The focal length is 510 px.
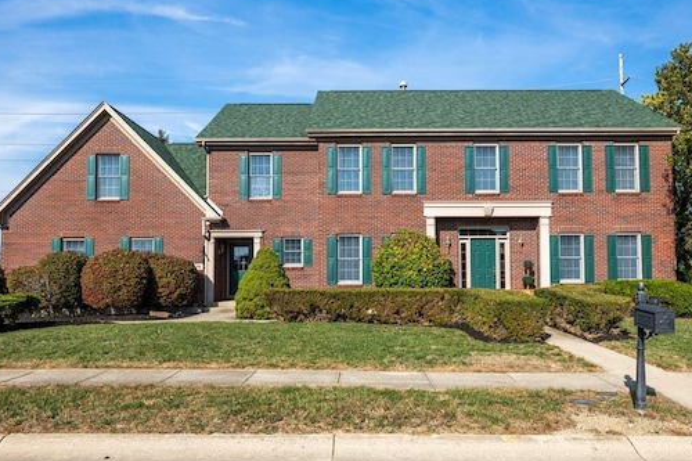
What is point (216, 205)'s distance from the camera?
20.6 meters

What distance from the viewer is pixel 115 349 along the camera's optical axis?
34.2ft

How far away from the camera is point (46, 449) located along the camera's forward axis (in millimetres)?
5367

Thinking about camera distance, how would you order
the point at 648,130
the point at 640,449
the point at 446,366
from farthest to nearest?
the point at 648,130, the point at 446,366, the point at 640,449

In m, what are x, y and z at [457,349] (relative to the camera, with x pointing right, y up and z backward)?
(2.28, -2.43, -10.34)

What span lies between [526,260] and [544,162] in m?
3.90

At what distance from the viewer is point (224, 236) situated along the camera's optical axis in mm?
20395

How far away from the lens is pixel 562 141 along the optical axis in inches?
787

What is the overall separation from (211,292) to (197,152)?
7537 millimetres

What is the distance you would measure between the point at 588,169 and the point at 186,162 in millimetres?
17119

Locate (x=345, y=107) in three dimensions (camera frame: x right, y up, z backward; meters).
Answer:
(-0.01, 5.22, -22.09)

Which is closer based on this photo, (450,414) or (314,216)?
(450,414)

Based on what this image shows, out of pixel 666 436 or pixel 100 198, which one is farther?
pixel 100 198

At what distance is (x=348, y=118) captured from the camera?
20.9 m

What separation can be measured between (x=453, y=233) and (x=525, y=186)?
3.31 m

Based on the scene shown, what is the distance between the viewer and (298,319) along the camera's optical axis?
50.0 feet

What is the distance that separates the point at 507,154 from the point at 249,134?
10.2 metres

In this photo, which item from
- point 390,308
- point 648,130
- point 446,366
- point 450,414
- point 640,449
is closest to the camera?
point 640,449

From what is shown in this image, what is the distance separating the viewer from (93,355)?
9969 mm

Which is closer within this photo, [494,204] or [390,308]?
[390,308]

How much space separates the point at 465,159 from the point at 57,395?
16348mm

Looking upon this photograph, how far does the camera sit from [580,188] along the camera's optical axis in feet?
65.0

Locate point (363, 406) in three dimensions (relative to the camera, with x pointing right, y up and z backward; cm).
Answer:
(22, -220, -636)
